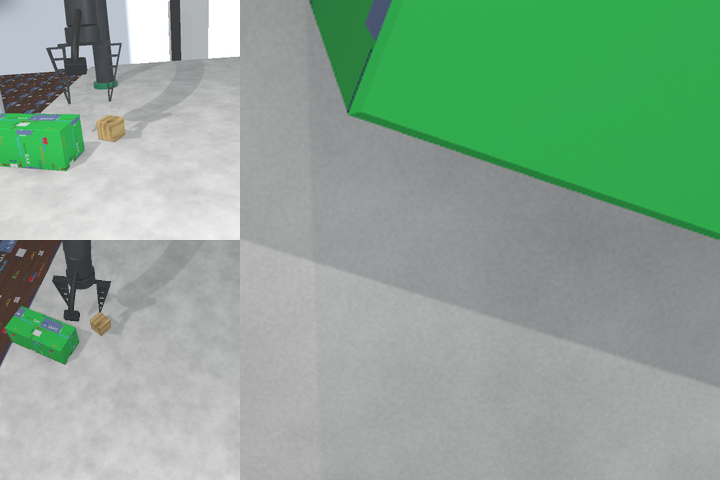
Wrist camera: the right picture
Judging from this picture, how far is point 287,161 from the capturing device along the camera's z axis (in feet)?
0.551

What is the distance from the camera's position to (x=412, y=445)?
0.195 meters

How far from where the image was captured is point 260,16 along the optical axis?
15.8 cm

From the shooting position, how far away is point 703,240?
0.191 m

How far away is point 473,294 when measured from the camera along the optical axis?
185 millimetres
